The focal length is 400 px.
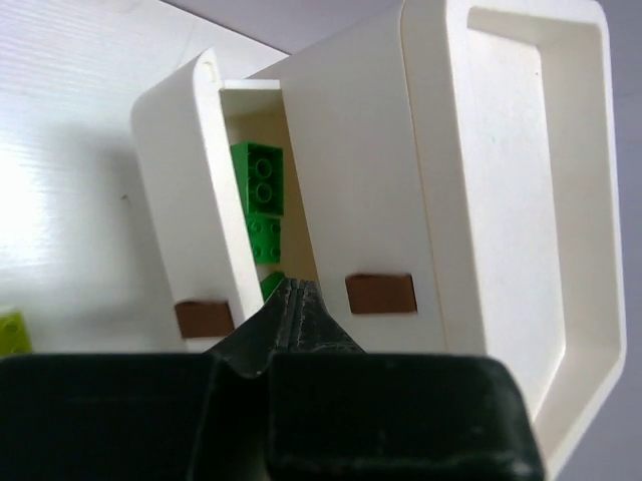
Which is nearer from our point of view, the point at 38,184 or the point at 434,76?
the point at 434,76

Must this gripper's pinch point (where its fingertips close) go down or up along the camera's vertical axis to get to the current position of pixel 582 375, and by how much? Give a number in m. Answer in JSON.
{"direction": "down", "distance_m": 0.081}

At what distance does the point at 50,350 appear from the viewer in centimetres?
26.5

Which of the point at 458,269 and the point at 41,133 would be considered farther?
the point at 41,133

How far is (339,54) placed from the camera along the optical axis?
187mm

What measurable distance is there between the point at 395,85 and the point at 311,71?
0.051 m

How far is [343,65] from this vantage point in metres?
0.186

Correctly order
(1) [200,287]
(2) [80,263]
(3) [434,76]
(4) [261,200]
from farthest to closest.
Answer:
(2) [80,263] > (4) [261,200] > (1) [200,287] > (3) [434,76]

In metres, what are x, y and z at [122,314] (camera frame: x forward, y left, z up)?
(0.300, 0.146, -0.054)

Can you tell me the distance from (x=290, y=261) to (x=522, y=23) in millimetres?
203

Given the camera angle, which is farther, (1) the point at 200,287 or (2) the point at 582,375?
(2) the point at 582,375

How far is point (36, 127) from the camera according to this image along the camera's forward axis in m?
0.261

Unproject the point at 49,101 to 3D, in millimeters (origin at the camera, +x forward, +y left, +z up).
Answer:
(266, 180, 98)

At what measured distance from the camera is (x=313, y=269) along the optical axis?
24.7cm

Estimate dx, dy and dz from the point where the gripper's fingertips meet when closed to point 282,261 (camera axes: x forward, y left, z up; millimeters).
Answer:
(139, 17, 5)

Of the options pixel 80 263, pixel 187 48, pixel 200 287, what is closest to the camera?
pixel 200 287

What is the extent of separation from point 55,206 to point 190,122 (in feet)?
0.481

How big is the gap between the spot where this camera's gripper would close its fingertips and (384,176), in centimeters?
7.2

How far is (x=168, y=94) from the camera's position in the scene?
19.7 cm

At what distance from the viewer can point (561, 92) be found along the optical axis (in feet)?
0.920

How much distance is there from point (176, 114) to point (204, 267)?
0.079 meters

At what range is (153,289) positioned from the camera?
318 mm

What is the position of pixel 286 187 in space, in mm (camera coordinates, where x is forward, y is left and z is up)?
(273, 19, 39)

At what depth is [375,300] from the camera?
20.1 centimetres

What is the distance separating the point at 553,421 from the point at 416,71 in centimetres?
23.5

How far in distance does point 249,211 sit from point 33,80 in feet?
0.560

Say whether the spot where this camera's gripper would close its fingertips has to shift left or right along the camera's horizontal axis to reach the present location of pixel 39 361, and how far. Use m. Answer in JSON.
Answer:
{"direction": "left", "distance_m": 0.019}
